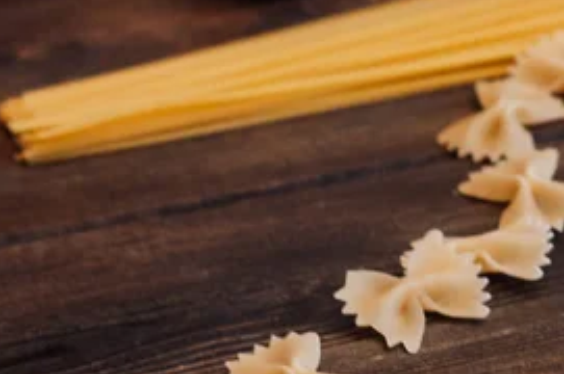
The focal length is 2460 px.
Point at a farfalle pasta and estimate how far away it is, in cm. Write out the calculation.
Pixel: (417, 294)
Edges: (344, 312), (479, 275)
Apparent span = √((479 - 344)² + (312 - 275)²) = 140 px
Physical span ≈ 2.8 cm
Depth = focal length · physical span / apparent span = 2460 · 2.8 / 140 = 49.2 cm
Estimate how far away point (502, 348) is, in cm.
48.9
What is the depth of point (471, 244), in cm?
50.8
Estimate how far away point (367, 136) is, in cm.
55.0
